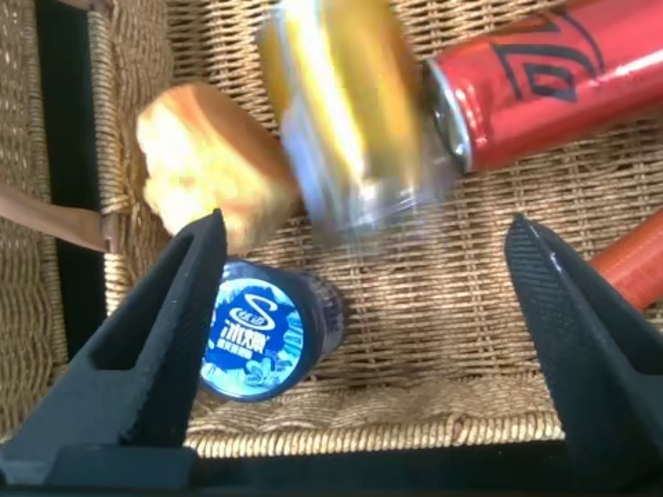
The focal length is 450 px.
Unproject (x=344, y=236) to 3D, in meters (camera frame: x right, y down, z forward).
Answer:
(0.006, -0.005, 0.192)

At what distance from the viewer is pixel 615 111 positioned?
0.585ft

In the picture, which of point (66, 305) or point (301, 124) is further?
point (66, 305)

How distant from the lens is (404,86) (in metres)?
0.18

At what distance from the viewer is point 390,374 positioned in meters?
0.23

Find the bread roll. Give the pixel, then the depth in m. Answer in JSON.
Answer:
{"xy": [207, 173], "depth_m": 0.174}

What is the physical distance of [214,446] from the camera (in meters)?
0.17

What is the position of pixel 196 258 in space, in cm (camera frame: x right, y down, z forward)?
(-2.9, 0.2, 9.7)

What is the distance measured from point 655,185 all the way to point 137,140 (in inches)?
9.86

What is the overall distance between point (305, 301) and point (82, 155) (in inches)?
7.64

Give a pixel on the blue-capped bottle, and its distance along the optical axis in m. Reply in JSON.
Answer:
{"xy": [254, 338], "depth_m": 0.156}

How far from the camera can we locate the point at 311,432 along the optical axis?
171 millimetres

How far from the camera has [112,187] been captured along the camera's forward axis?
7.55 inches

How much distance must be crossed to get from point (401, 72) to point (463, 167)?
0.05 meters

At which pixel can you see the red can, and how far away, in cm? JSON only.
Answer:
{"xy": [597, 69], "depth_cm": 17.4}

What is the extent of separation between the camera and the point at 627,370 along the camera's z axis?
7.7cm

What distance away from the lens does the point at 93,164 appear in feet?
0.88

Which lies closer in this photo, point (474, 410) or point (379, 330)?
point (474, 410)

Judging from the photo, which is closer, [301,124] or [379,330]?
[301,124]

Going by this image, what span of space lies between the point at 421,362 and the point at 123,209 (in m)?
0.16
